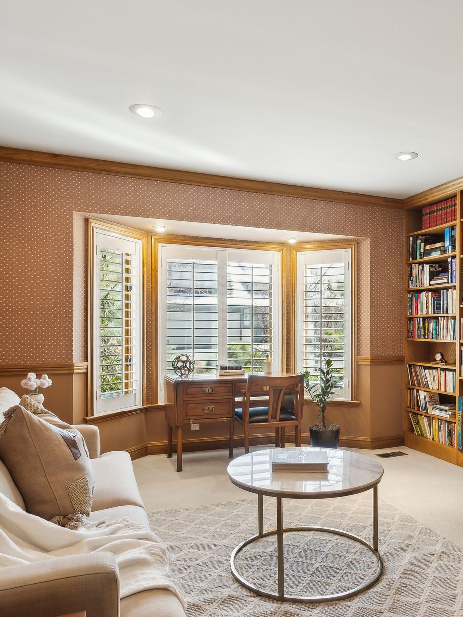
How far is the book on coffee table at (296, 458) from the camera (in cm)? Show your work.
Endpoints: (271, 459), (328, 460)
Real size: about 31.1 cm
Size in pixels = sqrt((328 - 271)^2 + (460 - 459)^2) = 57 px
Focal length: about 500 px
Depth = focal length * real size / size in pixels = 500 * 31.1 / 57 = 272.8 cm
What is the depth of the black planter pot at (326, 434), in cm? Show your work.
Endpoints: (309, 435), (339, 435)
Real size: about 29.0 cm
Size in pixels = 339 - 309 = 30 px
Depth = focal length * real size / size in pixels = 500 * 29.0 / 30 = 483.3 cm
